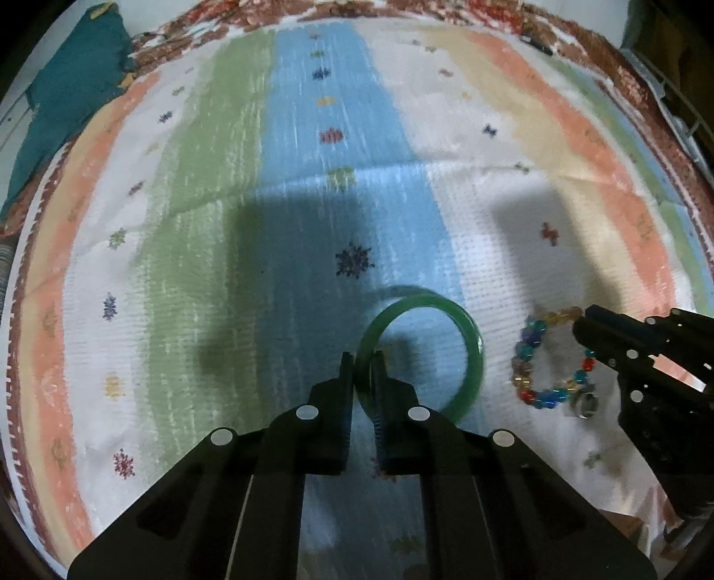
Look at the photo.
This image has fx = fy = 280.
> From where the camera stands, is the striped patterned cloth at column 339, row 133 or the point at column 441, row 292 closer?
the point at column 441, row 292
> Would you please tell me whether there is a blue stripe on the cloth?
Yes, there is.
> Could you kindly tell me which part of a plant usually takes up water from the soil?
The roots usually take up water from the soil.
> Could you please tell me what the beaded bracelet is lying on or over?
The beaded bracelet is over the striped cloth.
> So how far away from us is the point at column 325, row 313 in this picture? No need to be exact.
about 15 cm
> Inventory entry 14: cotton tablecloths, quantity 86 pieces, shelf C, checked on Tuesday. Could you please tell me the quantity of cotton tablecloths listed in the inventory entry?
The entry lists 86 pieces of cotton tablecloths.
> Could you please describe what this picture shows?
Black robotic grippers are working over a colourful striped cloth, with a green ring at the jaws of one and a multicoloured beaded bracelet by the other.
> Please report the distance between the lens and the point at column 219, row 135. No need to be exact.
about 19 cm
